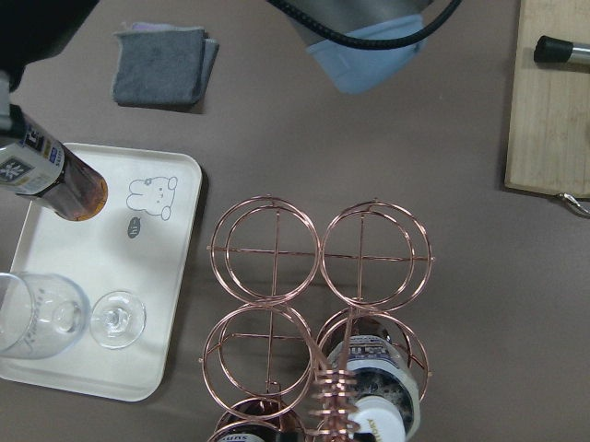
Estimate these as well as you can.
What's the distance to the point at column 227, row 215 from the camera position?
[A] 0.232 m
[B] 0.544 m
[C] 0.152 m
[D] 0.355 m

B

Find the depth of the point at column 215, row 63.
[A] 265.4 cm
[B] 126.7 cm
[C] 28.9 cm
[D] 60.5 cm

D

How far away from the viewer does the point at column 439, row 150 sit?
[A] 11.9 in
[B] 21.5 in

B

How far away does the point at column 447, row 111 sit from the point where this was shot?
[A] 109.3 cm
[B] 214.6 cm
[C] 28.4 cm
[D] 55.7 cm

D

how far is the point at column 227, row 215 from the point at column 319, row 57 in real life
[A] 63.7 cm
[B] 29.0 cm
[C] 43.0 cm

B

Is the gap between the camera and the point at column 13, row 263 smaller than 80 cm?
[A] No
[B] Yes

B

